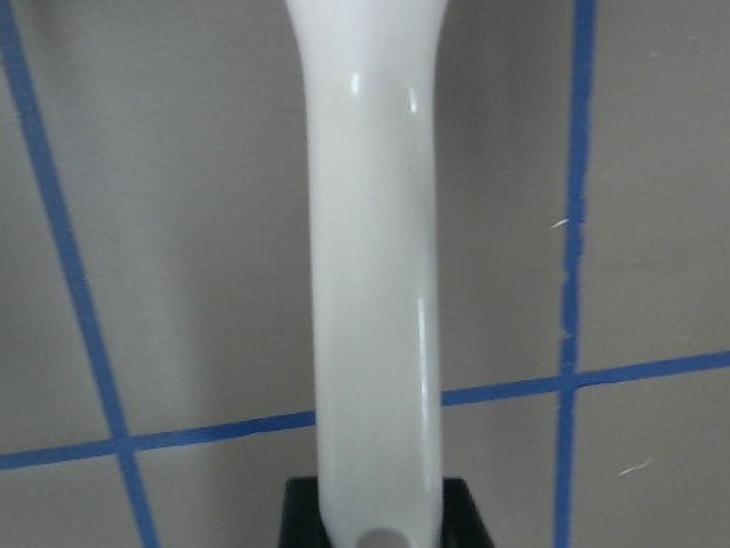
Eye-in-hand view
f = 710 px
Input: Estimate how far from the lens the point at (729,219) is.
A) 526 mm
B) 356 mm
Output: B
Input: Give me the depth of the point at (122,28).
A) 102 mm
B) 171 mm
C) 61 mm
D) 287 mm
Output: D
Input: In this picture, how far from the camera is the point at (413,536)?
A) 206 mm
B) 132 mm
Output: B
Input: From where the camera is, is the point at (266,107) the more distant one compared to the point at (411,81)?
A) No
B) Yes
Output: B
Input: How far from the camera would you say the point at (706,136) is?
A) 208 mm
B) 337 mm
Output: B
